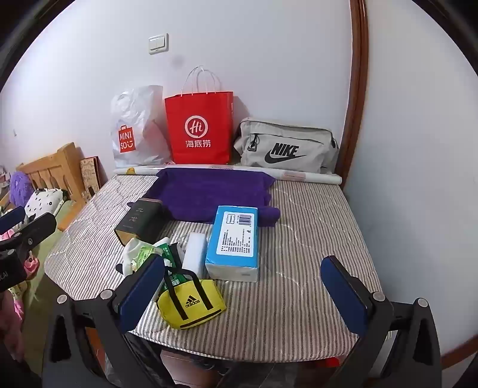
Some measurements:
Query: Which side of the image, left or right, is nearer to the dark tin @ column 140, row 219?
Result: left
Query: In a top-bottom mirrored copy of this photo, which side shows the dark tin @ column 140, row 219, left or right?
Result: left
